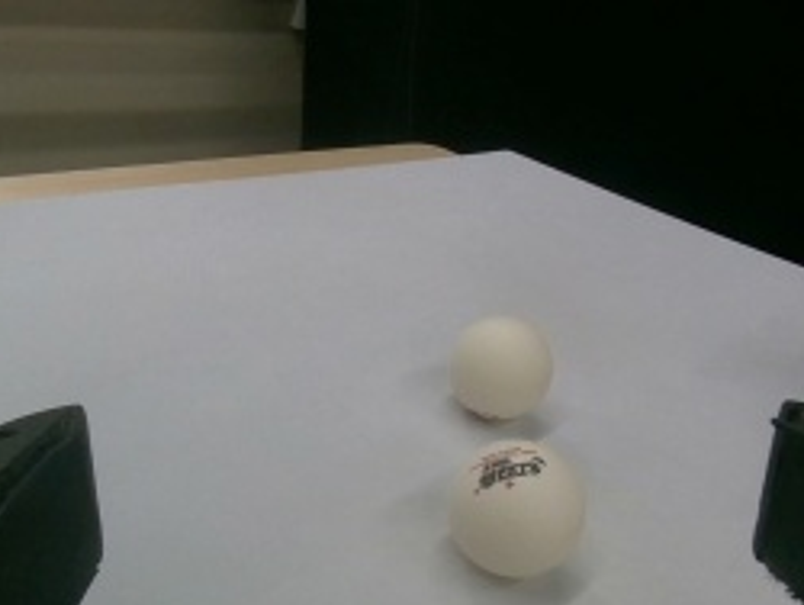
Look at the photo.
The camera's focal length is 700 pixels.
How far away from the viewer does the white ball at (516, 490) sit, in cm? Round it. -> Around 19 centimetres
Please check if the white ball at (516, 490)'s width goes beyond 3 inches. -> No
